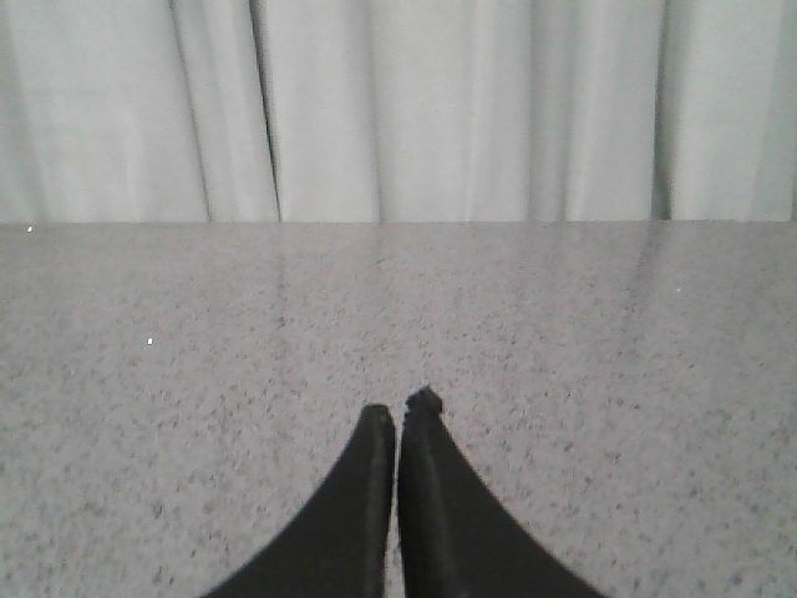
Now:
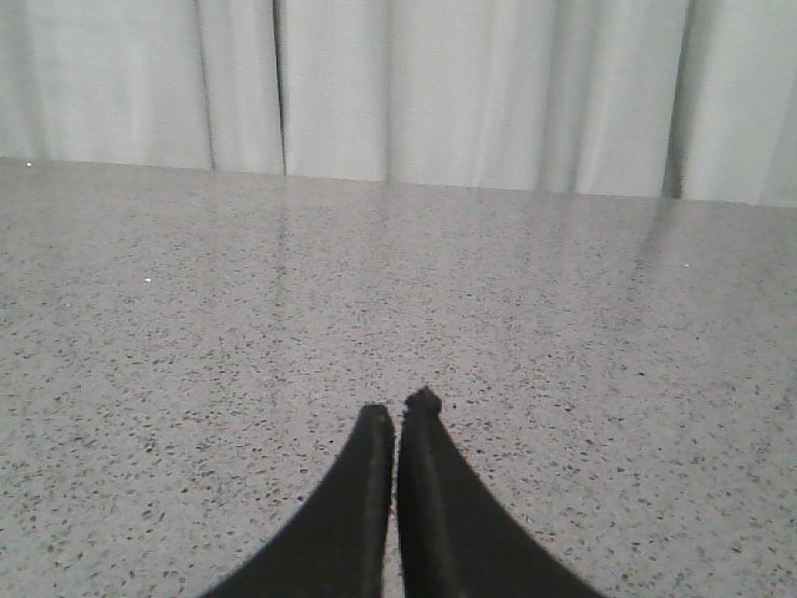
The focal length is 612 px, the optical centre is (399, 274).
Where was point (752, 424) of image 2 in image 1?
[749, 451]
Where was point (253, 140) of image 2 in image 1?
[247, 190]
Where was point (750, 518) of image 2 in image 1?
[750, 550]
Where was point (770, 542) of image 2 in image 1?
[770, 573]
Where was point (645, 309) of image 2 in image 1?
[639, 338]
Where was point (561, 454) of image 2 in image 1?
[561, 495]
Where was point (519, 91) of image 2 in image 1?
[503, 127]
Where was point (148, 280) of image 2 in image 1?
[150, 342]
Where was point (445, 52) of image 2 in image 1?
[428, 95]
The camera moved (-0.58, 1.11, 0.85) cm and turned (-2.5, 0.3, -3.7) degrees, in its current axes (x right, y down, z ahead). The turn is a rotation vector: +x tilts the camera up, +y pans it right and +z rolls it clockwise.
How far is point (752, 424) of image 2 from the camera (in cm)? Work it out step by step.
In image 1: (749, 451)
Lens distortion: small
Corrected for the turn = (749, 451) rotated by (2.5, -0.3, 3.7) degrees = (729, 444)
Shift in x = 729 - 752 = -23 px
Pixels from centre = 729 - 399 = 330 px
Depth = (focal length * move right - pixels from centre * move ahead) / shift = (612 * (-0.58) - 330 * 0.85) / (-23) = (-354.96 - 280.5) / (-23) = -635.46 / (-23) = 27.6 cm
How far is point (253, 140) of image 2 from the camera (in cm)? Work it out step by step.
In image 1: (247, 190)
Lens distortion: small
Corrected for the turn = (247, 190) rotated by (2.5, -0.3, 3.7) degrees = (249, 153)
Shift in y = 153 - 140 = 13 px
Pixels from centre = 153 - 274 = -121 px
Depth = (focal length * move down - pixels from centre * move ahead) / shift = (612 * 1.11 - (-121) * 0.85) / 13 = (679.32 - (-102.85)) / 13 = 782.17 / 13 = 60.2 cm
